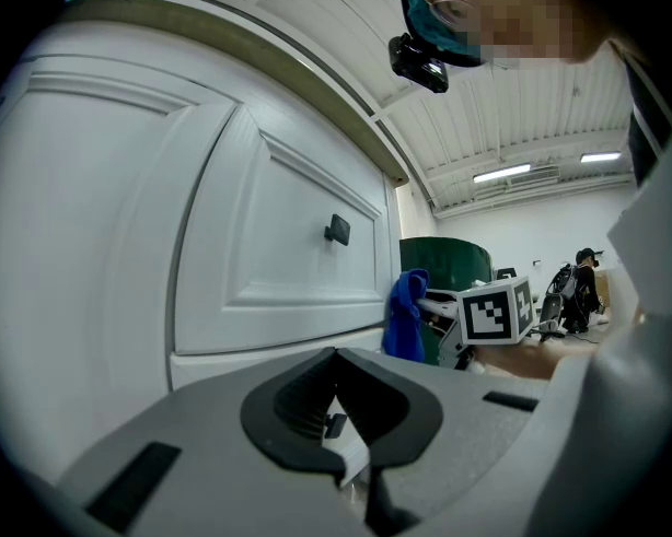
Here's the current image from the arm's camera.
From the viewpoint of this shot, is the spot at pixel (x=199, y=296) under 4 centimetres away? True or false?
false
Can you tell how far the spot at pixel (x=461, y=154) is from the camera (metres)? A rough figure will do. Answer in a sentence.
The estimated depth of the spot at pixel (x=461, y=154) from the camera is 2.42 metres.
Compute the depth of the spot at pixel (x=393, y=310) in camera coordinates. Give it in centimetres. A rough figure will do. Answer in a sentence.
The distance between the lens and the spot at pixel (x=393, y=310) is 27 centimetres.
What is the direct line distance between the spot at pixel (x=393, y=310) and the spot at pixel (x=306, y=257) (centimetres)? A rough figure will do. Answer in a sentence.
The distance from the spot at pixel (x=393, y=310) to the spot at pixel (x=306, y=257) is 18 centimetres.
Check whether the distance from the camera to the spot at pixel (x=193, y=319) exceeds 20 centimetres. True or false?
false
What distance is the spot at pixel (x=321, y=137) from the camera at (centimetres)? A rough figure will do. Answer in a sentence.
The spot at pixel (x=321, y=137) appears at a camera distance of 20 centimetres.
